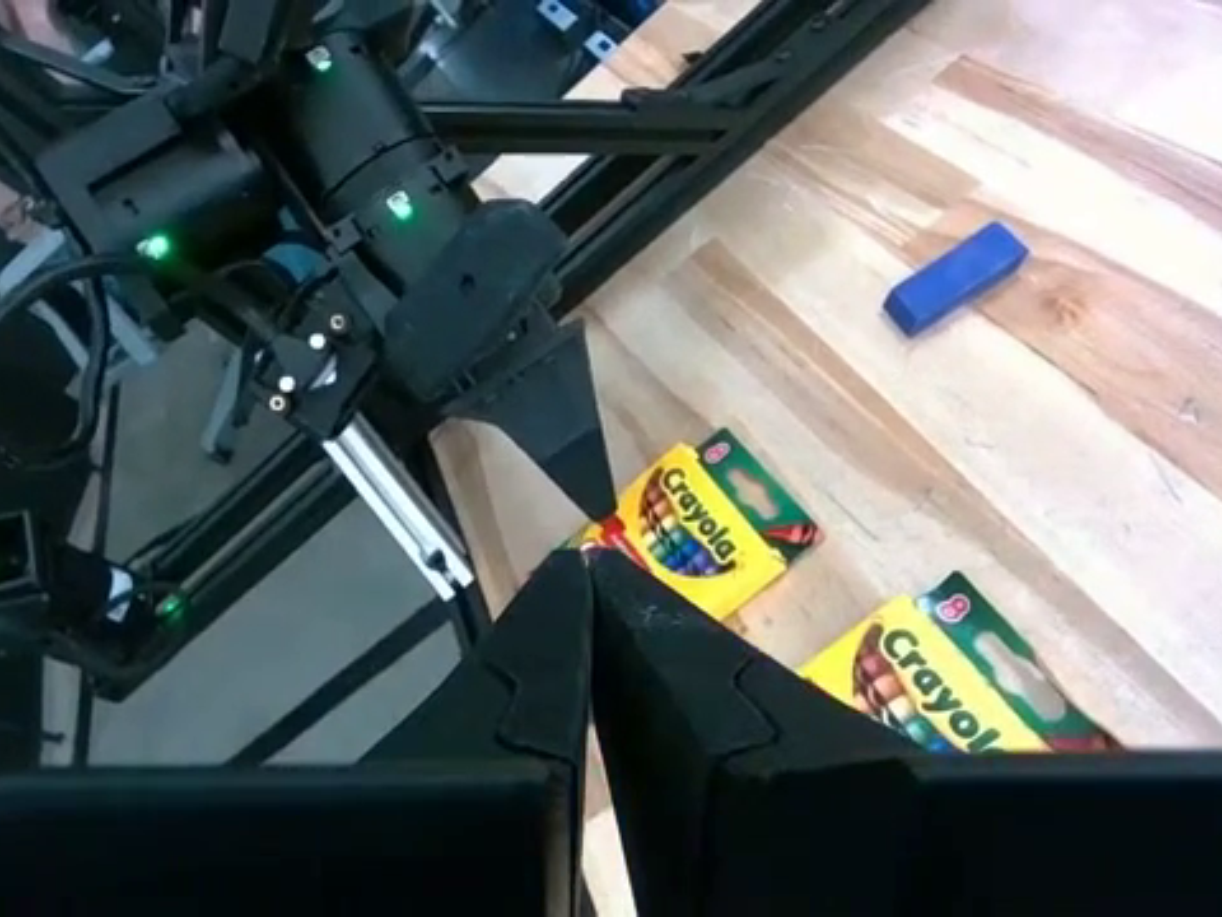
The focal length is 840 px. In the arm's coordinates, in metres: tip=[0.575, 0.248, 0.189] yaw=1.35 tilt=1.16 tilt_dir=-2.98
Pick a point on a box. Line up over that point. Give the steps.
Box: pixel (709, 523)
Going straight down, the gripper lands at: (1012, 854)
Gap right in the image ≈ -0.066 m
Gap up in the image ≈ 0.128 m
Image right, in the arm's axes = (cos(yaw), sin(yaw)) = (cos(1.35), sin(1.35)) = (0.219, 0.976)
Image up, in the arm's axes = (-sin(yaw), cos(yaw)) = (-0.976, 0.219)
Move = gap right × image right + gap up × image up = -0.066 × (0.219, 0.976) + 0.128 × (-0.976, 0.219) = (-0.139, -0.036) m
Target = tip + move = (0.575, 0.248) + (-0.139, -0.036) = (0.436, 0.212) m
Length of the move = √((-0.139)² + (-0.036)²) = 0.144 m
Lined up already (within 0.02 m)? 0.144 ≥ 0.02, so no
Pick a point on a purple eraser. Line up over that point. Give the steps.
Purple eraser: pixel (986, 258)
Going straight down, the gripper lands at: (1012, 854)
Gap right in the image ≈ 0.059 m, ignoring height (the point only appears left of the landing spot because of the viewpoint)
Gap up in the image ≈ 0.196 m
Image right, in the arm's axes = (cos(yaw), sin(yaw)) = (cos(1.35), sin(1.35)) = (0.219, 0.976)
Image up, in the arm's axes = (-sin(yaw), cos(yaw)) = (-0.976, 0.219)
Move = gap right × image right + gap up × image up = 0.059 × (0.219, 0.976) + 0.196 × (-0.976, 0.219) = (-0.178, 0.101) m
Target = tip + move = (0.575, 0.248) + (-0.178, 0.101) = (0.397, 0.349) m
Length of the move = √((-0.178)² + 0.101²) = 0.205 m
Lined up already (within 0.02 m)? 0.205 ≥ 0.02, so no
